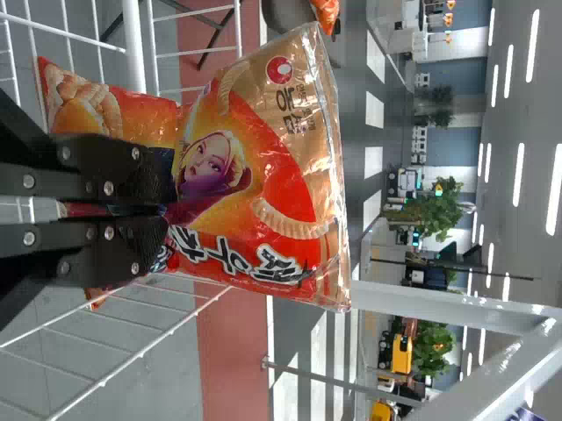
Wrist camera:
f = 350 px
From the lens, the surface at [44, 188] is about 10.9 centimeters away.
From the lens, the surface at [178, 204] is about 19.0 centimeters away.
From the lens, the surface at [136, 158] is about 14.9 centimeters away.
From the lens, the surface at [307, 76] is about 17.0 centimeters away.
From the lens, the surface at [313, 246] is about 18.4 centimeters away.
